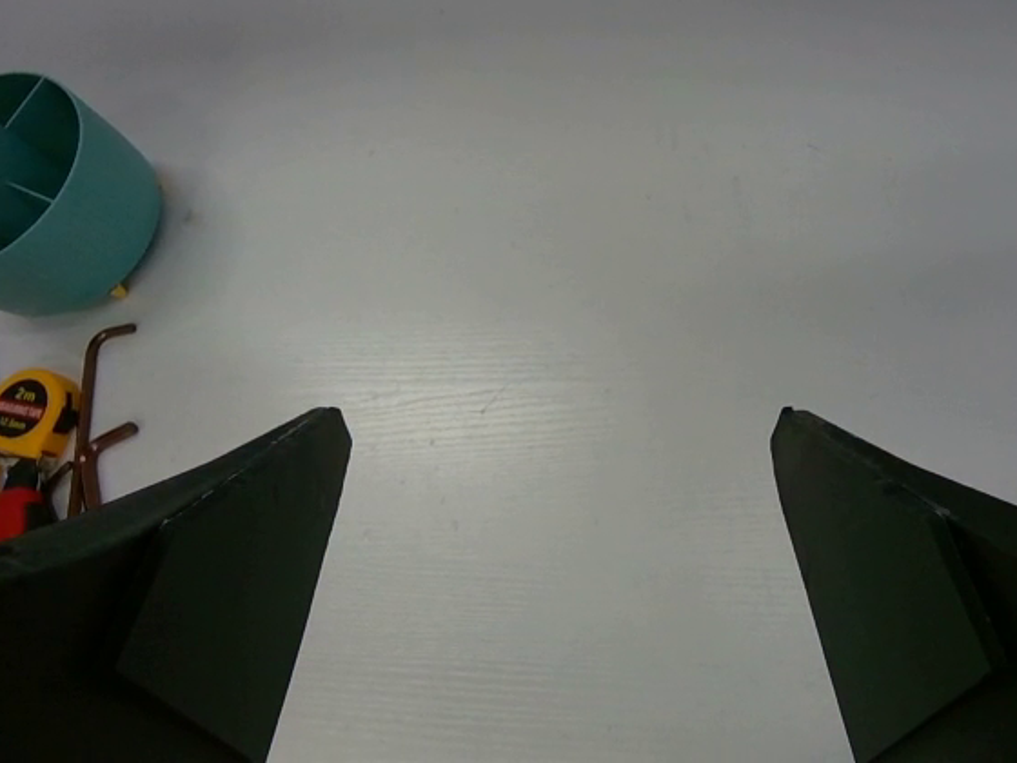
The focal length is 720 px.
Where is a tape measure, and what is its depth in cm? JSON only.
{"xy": [29, 413], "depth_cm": 45.8}
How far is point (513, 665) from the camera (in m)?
0.375
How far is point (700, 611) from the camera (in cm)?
36.9
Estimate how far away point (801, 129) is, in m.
0.460
